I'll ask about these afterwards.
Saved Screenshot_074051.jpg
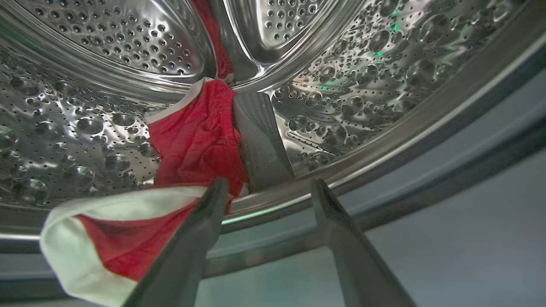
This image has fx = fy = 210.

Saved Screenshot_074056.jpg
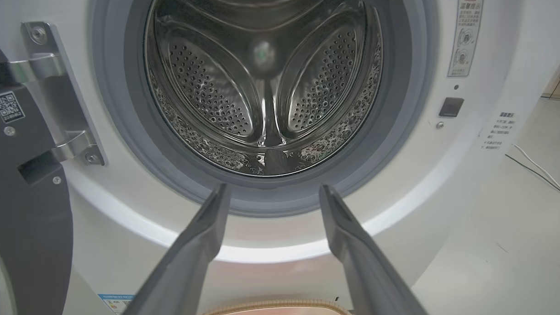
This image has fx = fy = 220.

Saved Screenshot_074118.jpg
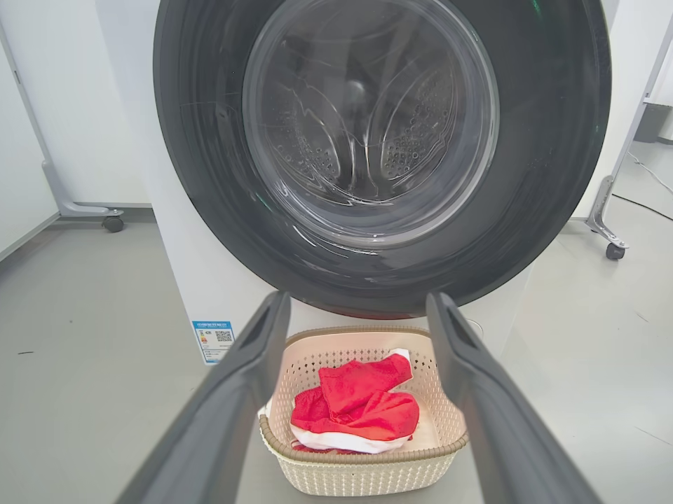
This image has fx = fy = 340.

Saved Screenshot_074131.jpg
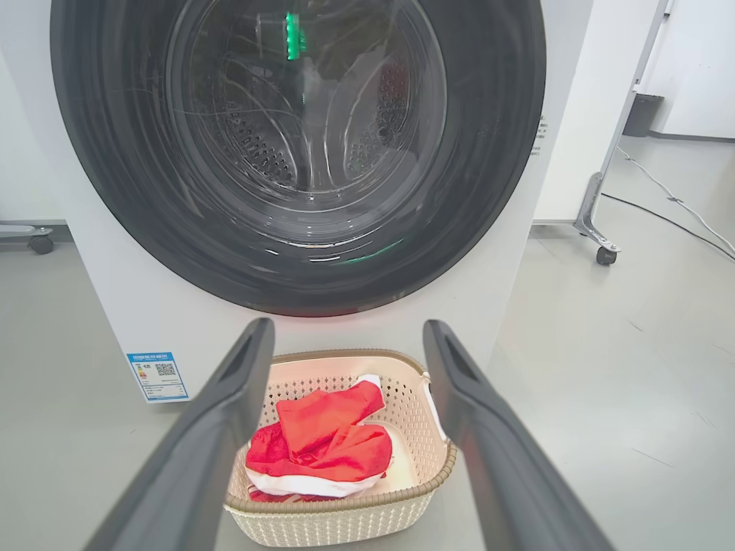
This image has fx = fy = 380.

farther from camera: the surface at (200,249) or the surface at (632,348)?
the surface at (632,348)
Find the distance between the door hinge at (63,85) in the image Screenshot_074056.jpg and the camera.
~198 mm
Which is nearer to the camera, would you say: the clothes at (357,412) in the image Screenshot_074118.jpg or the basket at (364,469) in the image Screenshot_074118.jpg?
the basket
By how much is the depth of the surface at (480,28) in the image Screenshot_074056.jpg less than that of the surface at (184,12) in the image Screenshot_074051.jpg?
54 mm
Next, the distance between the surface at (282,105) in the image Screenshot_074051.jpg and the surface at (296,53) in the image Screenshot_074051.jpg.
~82 mm
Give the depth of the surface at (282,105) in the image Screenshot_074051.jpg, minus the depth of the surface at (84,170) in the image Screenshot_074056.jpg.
75 mm
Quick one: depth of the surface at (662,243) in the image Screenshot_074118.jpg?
~1159 mm
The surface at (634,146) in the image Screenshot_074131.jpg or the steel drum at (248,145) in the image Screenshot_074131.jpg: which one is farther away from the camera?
the surface at (634,146) in the image Screenshot_074131.jpg
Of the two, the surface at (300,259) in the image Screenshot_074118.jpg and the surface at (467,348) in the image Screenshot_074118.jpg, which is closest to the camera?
the surface at (467,348) in the image Screenshot_074118.jpg
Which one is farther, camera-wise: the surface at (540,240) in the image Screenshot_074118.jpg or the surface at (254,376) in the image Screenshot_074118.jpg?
the surface at (540,240) in the image Screenshot_074118.jpg
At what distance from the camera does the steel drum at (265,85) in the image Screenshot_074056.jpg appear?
~563 mm
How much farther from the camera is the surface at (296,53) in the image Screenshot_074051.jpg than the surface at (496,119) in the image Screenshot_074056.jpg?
81 mm
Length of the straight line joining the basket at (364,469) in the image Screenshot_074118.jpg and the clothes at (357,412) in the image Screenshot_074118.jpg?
~96 mm
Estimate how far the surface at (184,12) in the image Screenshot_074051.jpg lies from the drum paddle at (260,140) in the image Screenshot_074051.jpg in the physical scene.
~190 mm
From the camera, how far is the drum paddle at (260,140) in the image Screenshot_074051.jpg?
~276 mm
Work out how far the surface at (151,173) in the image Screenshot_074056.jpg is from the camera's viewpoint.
~255 mm
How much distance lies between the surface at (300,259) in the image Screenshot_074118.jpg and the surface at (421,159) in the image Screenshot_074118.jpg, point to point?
~220 mm
